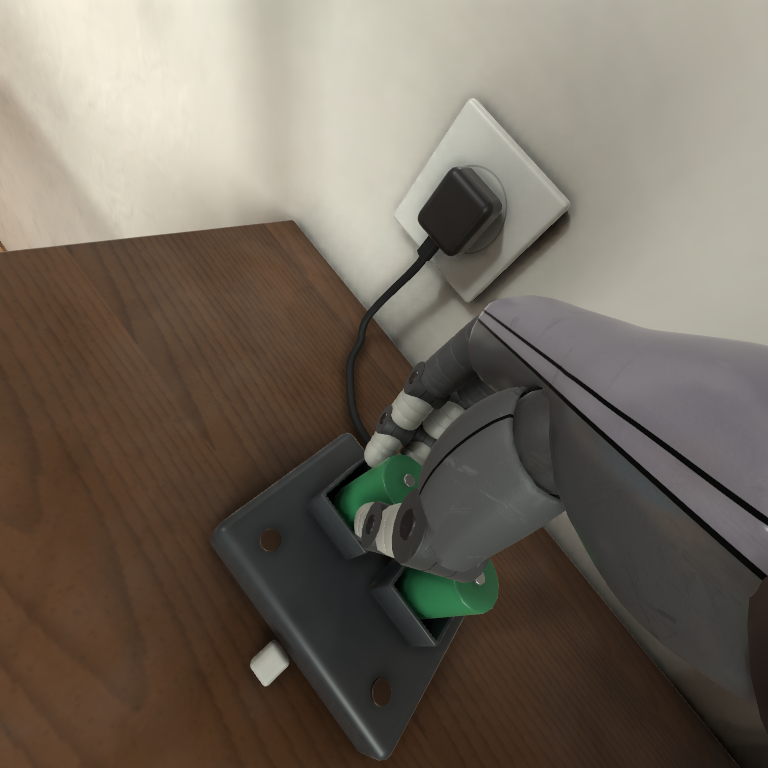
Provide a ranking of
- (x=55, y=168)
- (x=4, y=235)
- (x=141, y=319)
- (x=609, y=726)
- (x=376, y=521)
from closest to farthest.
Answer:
(x=376, y=521)
(x=141, y=319)
(x=609, y=726)
(x=55, y=168)
(x=4, y=235)

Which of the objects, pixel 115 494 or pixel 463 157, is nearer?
pixel 115 494

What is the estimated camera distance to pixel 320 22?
0.26 metres

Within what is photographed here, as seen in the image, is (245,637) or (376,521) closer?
(376,521)

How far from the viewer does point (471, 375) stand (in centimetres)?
13.9

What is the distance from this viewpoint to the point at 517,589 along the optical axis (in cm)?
26.0

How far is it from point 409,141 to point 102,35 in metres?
0.41

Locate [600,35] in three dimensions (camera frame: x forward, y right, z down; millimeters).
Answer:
(178, 103, -165)

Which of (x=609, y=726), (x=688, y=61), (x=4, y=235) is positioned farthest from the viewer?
(x=4, y=235)

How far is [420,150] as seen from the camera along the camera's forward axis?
250 millimetres

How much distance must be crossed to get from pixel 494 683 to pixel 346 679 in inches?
4.36

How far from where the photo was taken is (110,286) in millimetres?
217

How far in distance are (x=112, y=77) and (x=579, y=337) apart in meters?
0.59

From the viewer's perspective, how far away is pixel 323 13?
0.828 feet

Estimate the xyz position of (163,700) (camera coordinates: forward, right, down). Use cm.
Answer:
(14.5, -8.5, 12.2)

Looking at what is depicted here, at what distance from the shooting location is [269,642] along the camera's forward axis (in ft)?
0.56

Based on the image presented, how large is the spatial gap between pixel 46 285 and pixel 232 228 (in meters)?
0.13

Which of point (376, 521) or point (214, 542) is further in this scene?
point (214, 542)

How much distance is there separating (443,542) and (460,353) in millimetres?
67

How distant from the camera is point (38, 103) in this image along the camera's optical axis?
0.55 meters

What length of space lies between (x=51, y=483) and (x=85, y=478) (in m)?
0.01

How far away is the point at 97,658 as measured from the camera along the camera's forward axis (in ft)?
0.46

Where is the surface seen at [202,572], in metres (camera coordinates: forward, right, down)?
(0.172, -0.083, 0.086)
